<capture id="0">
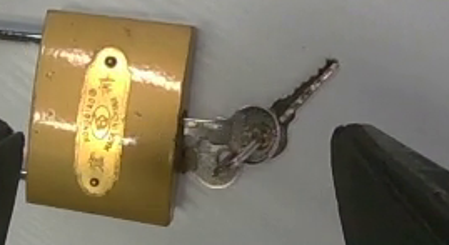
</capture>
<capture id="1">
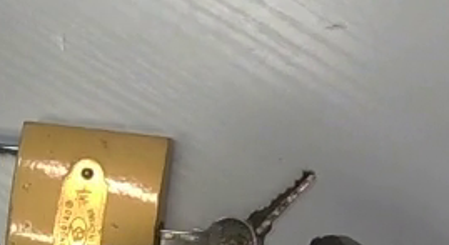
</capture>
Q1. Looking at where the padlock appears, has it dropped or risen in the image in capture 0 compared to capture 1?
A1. risen

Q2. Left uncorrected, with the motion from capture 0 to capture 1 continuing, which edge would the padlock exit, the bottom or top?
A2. bottom

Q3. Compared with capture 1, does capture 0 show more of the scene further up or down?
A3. down

